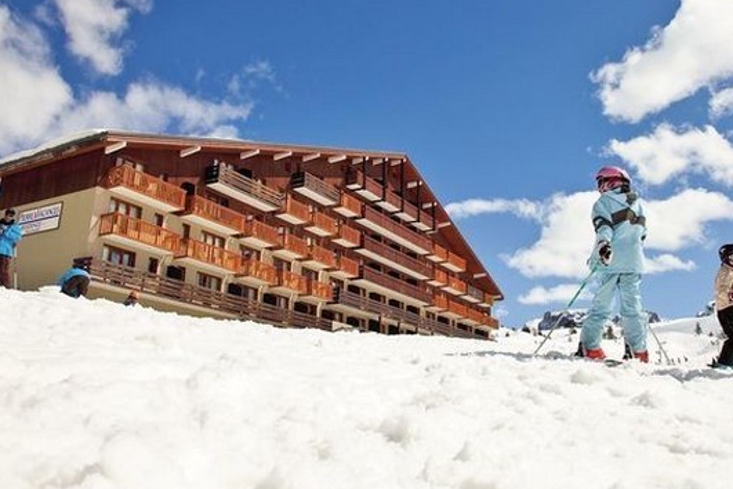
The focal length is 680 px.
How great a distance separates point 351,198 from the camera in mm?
37585

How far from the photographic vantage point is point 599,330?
781 centimetres

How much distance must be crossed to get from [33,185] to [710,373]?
88.3 feet

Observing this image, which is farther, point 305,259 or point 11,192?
point 305,259

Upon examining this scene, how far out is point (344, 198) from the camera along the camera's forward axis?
121 ft

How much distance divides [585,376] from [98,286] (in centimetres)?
2153

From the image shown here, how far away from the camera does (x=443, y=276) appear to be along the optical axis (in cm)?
4785

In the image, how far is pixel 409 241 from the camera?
43.8 metres

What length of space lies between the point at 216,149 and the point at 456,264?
2540cm

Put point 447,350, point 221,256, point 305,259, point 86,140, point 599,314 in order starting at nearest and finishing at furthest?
1. point 599,314
2. point 447,350
3. point 86,140
4. point 221,256
5. point 305,259

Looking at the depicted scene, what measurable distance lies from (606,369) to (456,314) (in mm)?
43839

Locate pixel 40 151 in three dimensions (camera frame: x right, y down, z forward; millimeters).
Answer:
(-12417, -3561, 25930)

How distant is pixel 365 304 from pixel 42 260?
17553 mm

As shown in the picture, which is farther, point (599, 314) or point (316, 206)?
point (316, 206)

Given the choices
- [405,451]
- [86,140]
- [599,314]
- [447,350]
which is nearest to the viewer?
[405,451]

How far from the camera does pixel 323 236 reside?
121 ft

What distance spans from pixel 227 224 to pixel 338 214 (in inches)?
390

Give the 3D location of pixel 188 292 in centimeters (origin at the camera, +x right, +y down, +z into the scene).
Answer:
(-706, 188, 2704)

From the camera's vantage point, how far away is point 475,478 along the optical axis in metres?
2.86

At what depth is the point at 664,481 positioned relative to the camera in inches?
116

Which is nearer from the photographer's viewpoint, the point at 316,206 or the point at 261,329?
the point at 261,329

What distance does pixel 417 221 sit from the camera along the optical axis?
147 feet

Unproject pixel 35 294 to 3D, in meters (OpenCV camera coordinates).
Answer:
(-4.22, 0.64, 8.73)
